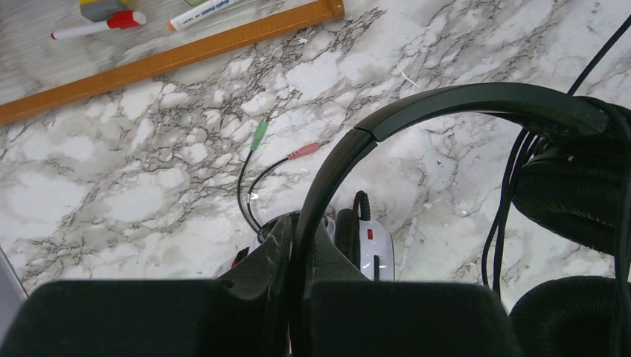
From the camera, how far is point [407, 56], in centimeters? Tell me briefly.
Estimated at 33.7 cm.
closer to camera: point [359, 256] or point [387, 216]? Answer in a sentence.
The closer one is point [359, 256].
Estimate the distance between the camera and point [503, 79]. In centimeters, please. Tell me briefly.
Maybe 32.6 cm.
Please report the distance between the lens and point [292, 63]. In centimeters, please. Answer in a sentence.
I'd estimate 35.2 cm.
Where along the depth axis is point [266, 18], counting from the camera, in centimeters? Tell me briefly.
Looks like 33.0 cm.
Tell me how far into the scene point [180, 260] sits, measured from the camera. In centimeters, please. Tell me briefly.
Maybe 37.9 cm.
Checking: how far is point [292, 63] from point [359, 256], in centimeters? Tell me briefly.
Roughly 22.0 cm.
